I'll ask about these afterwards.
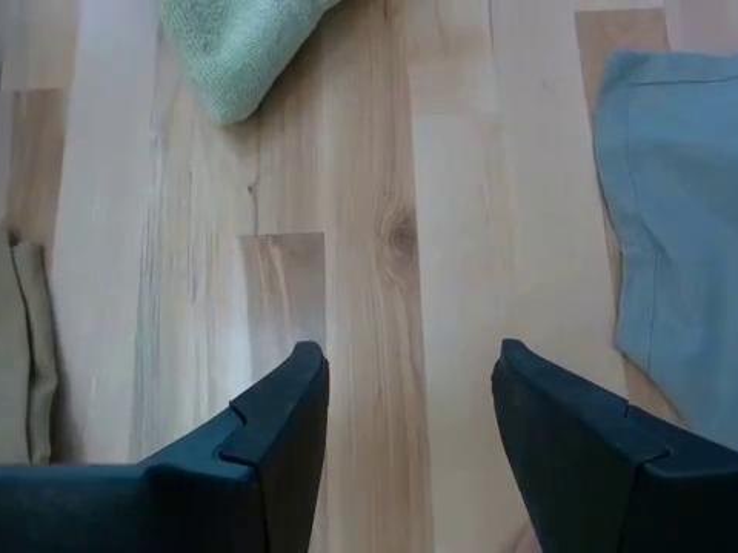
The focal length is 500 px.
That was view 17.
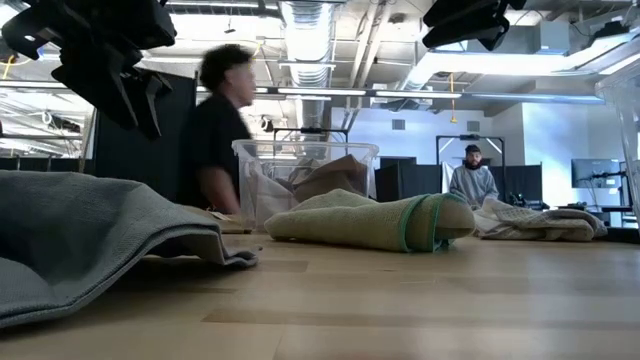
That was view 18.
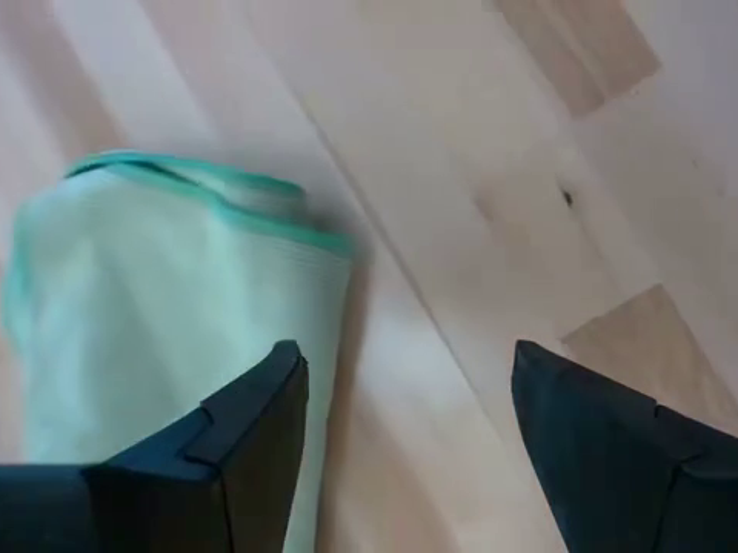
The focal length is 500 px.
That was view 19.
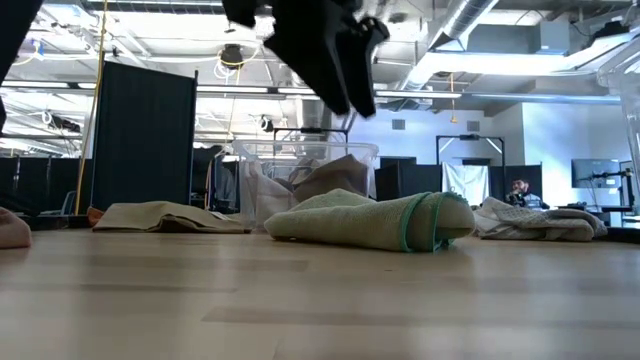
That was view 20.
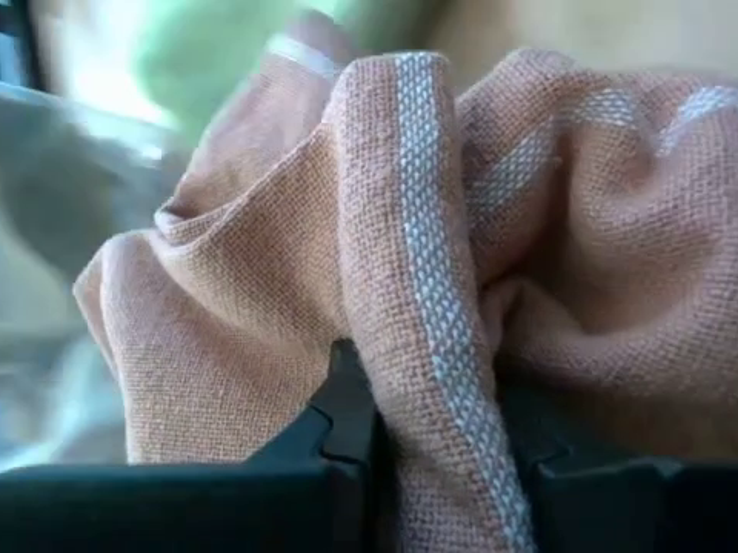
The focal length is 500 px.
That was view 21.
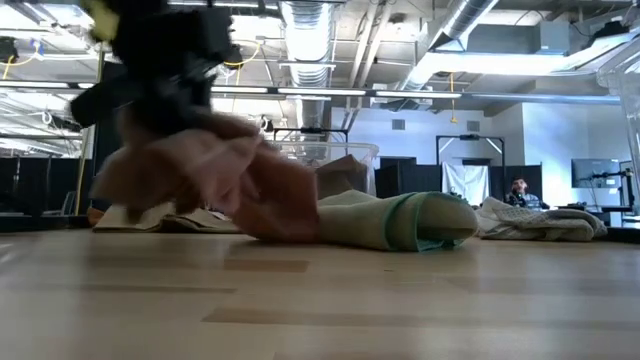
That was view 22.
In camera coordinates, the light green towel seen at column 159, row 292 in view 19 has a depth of 21.7 centimetres.
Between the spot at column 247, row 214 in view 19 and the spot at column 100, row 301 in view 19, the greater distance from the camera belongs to the spot at column 100, row 301 in view 19.
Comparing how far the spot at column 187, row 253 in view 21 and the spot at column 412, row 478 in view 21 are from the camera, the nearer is the spot at column 412, row 478 in view 21.
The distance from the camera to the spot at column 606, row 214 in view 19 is 20.6 centimetres.
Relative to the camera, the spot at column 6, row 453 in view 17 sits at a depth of 19.2 centimetres.
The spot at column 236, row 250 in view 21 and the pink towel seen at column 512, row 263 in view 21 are 5.5 centimetres apart.
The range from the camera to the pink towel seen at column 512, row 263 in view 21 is 9.2 centimetres.
